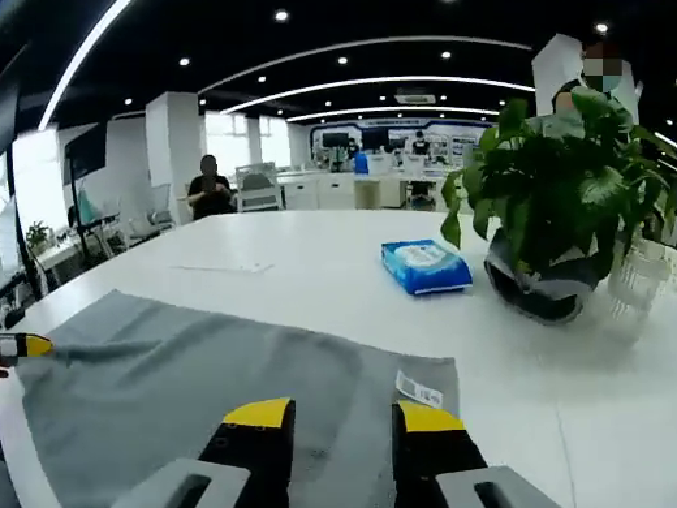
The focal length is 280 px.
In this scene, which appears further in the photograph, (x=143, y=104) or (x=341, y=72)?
(x=341, y=72)

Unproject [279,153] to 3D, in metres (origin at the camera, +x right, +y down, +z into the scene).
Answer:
(-1.353, -2.338, 5.929)

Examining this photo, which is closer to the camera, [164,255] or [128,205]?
[164,255]

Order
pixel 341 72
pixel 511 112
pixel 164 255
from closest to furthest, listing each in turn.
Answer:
pixel 511 112 < pixel 164 255 < pixel 341 72

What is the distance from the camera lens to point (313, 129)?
578.6 centimetres

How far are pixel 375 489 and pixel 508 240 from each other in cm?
30.1

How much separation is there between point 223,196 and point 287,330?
2.688 metres

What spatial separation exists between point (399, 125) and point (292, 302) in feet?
19.277

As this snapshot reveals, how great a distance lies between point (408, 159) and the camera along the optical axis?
3.002 m

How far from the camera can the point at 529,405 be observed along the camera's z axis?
17.6 cm

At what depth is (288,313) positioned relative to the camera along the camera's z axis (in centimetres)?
37.2

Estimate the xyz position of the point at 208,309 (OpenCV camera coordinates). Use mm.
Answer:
(-205, 85, 393)

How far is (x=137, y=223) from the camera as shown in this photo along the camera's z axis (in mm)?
2544

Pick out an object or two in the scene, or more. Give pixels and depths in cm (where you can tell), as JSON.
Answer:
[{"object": "green potted plant", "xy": [559, 201], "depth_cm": 21.3}, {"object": "clear glass", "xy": [634, 288]}, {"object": "blue packet", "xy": [426, 267], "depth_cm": 39.6}, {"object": "small white label", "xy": [421, 391], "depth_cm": 21.6}]

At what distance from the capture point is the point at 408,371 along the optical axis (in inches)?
9.44

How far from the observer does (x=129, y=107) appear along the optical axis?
10.278 feet

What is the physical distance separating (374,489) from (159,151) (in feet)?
15.362

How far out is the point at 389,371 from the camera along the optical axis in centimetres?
23.6
